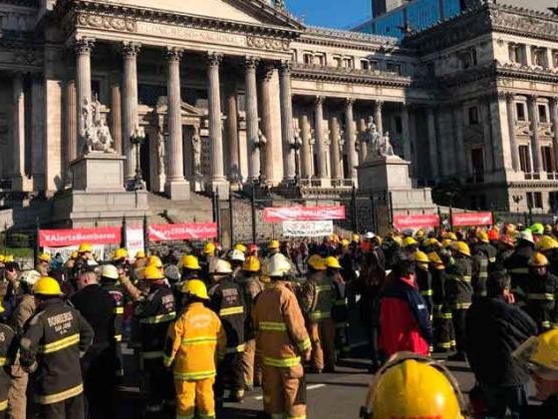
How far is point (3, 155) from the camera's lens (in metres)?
39.3

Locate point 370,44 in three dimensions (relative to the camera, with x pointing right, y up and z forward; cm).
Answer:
(939, 1698, 5850)

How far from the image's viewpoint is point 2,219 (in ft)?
107

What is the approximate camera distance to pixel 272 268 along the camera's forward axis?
280 inches

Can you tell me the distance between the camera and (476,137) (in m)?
55.6

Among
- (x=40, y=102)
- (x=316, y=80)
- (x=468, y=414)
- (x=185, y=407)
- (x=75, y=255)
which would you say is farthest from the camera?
(x=316, y=80)

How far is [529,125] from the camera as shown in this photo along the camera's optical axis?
184 feet

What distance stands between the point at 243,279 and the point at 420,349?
367 centimetres

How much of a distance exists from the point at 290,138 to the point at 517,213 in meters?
16.8

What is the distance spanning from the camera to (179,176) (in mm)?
36460

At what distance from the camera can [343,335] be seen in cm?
1082

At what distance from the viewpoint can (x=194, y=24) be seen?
38395 millimetres

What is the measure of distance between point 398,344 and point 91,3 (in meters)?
33.5

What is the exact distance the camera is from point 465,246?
10277 mm

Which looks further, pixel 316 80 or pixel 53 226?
pixel 316 80

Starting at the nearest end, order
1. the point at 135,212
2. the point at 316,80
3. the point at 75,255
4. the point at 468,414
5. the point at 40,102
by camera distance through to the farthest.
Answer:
1. the point at 468,414
2. the point at 75,255
3. the point at 135,212
4. the point at 40,102
5. the point at 316,80

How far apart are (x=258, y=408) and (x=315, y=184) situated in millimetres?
39196

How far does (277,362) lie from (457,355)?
492 centimetres

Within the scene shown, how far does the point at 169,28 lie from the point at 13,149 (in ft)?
44.2

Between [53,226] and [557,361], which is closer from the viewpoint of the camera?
[557,361]

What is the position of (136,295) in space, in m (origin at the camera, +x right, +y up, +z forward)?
(-2.42, -1.46, 9.65)

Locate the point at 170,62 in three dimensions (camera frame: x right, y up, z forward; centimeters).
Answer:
(-717, 975, 3771)

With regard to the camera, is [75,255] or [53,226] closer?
[75,255]
